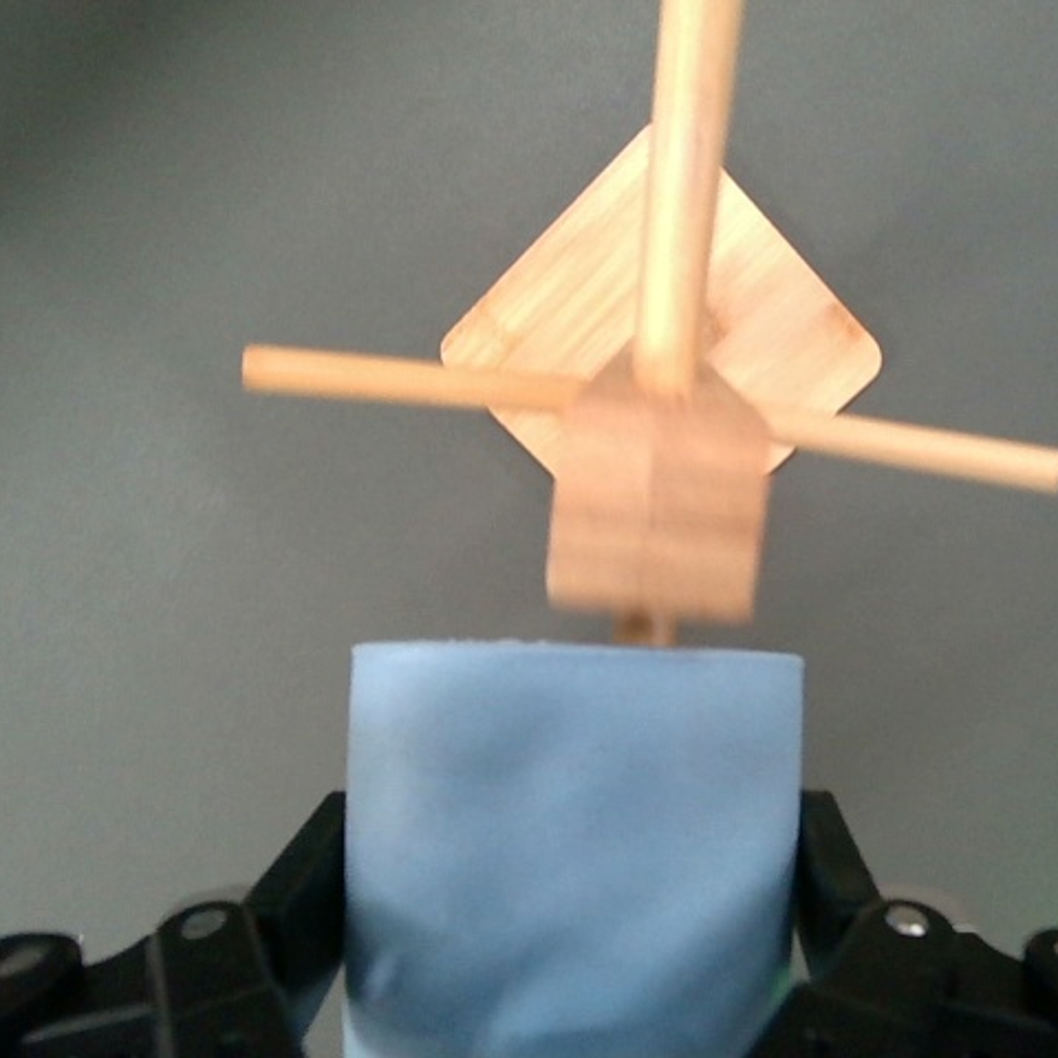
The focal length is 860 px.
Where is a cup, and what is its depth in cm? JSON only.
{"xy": [571, 838], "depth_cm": 11.3}
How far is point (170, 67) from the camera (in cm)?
41.0
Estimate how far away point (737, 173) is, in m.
0.410
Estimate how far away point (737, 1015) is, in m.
0.119
